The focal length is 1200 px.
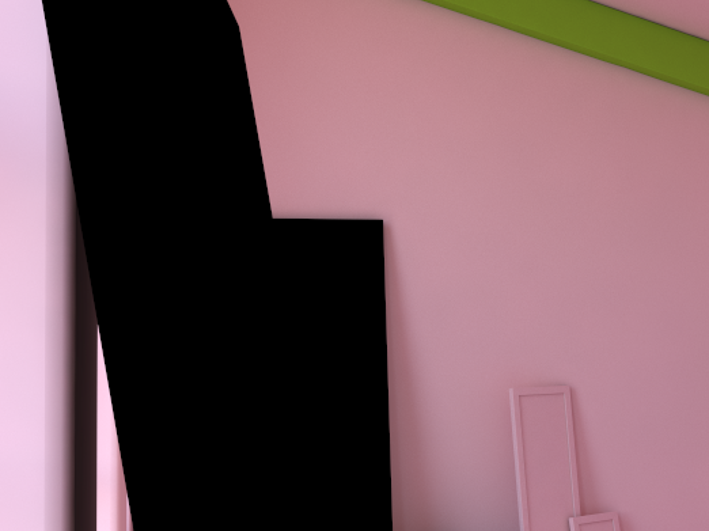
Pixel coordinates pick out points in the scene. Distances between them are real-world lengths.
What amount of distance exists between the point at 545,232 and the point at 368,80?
132 cm

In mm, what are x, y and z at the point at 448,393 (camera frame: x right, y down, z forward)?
(530, 714, 6707)

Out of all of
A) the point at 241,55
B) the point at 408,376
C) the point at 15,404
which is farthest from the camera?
the point at 408,376

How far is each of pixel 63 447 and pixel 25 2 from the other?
0.40 meters

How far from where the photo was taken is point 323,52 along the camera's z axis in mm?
6646

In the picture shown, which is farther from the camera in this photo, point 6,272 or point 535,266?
point 535,266

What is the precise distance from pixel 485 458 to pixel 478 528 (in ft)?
1.30

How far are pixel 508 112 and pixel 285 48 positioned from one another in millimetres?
1300

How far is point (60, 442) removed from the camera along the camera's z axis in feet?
3.60

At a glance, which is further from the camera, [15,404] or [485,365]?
[485,365]

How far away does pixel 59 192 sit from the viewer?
1.10 m

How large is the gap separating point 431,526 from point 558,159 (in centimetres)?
220

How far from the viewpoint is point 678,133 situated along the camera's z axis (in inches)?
275

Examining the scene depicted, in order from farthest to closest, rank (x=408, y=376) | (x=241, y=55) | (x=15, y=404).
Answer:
1. (x=408, y=376)
2. (x=241, y=55)
3. (x=15, y=404)

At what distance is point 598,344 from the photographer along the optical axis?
686cm

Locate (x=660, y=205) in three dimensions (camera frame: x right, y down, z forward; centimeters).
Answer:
(179, -35, 695)

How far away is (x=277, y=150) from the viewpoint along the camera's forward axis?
659cm

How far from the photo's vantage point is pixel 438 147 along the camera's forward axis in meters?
6.74

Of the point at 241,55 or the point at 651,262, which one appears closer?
the point at 241,55

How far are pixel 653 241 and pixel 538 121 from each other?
3.20ft

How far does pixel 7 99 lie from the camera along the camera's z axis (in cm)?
110

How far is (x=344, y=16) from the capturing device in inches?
263

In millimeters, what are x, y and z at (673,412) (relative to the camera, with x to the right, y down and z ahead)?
(1863, 857, 6930)
